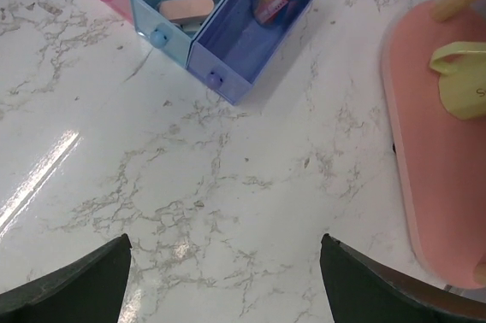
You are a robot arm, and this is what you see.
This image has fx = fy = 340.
Query: Do you know how far the fingertips are from the peach eraser at <183, 11> in m? Just the number.
Result: 0.319
